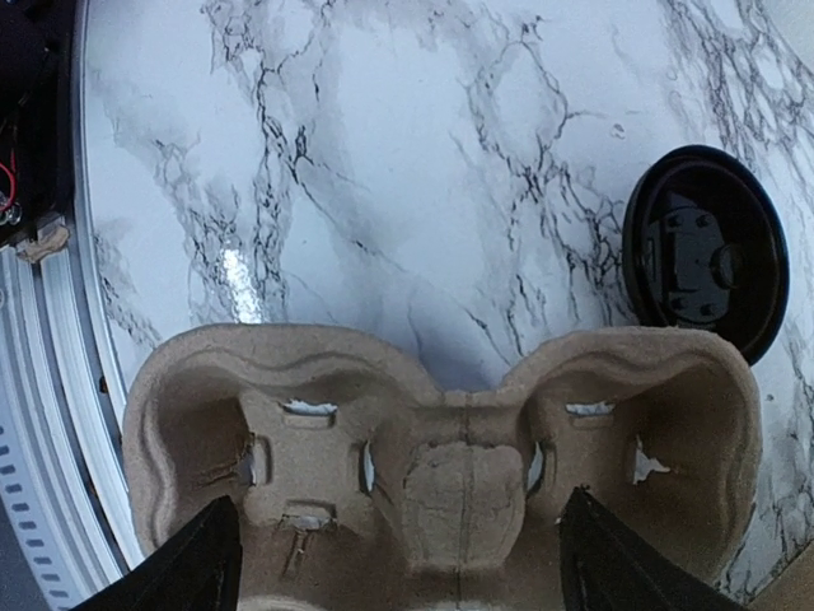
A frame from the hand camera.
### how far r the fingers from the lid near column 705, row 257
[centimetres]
roughly 15.6 cm

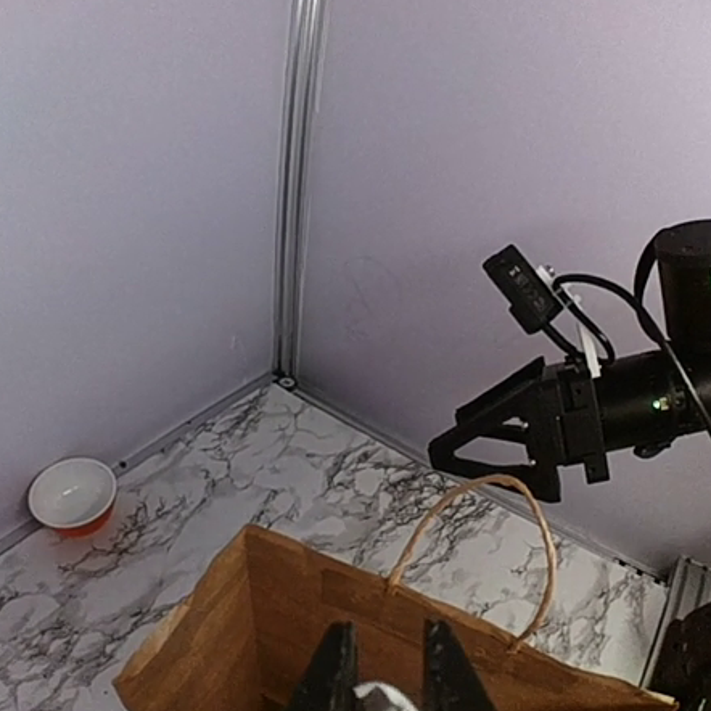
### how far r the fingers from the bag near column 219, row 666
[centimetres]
roughly 28.9 cm

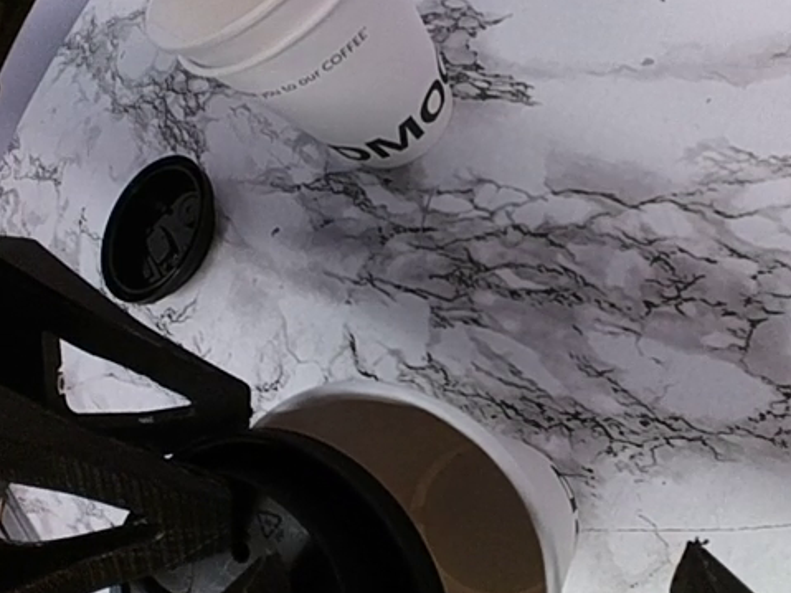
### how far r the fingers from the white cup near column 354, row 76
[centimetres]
roughly 16.8 cm

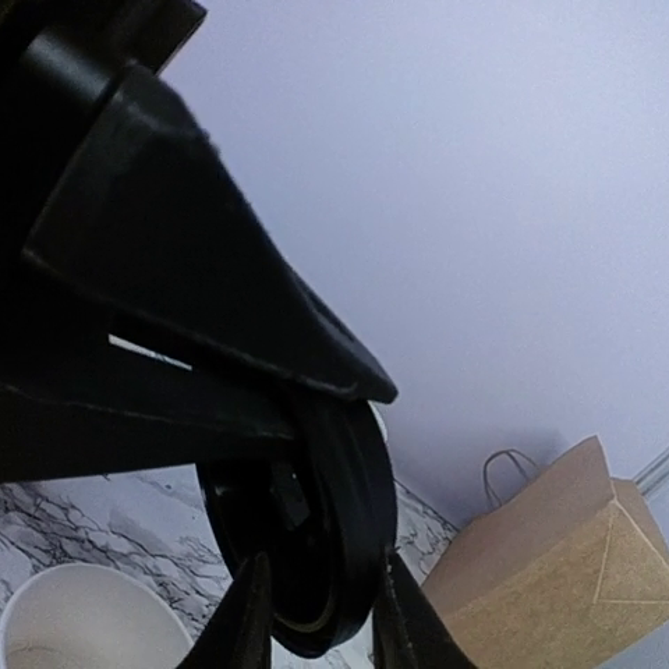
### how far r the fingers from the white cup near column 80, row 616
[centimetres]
roughly 17.1 cm

